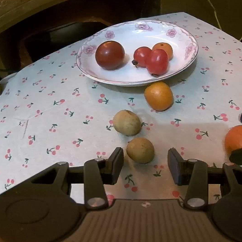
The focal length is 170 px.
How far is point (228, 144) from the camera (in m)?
0.155
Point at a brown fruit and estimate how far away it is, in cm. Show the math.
Location: (140, 149)
Edge pixels: (125, 150), (154, 150)
Size in pixels = 154 - 125 = 29 px
Actual size ≈ 2.7 cm
Distance from the camera = focal length · actual size / size in pixels = 170 · 2.7 / 29 = 15.8 cm
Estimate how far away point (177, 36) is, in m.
0.271
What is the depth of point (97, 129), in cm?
19.3
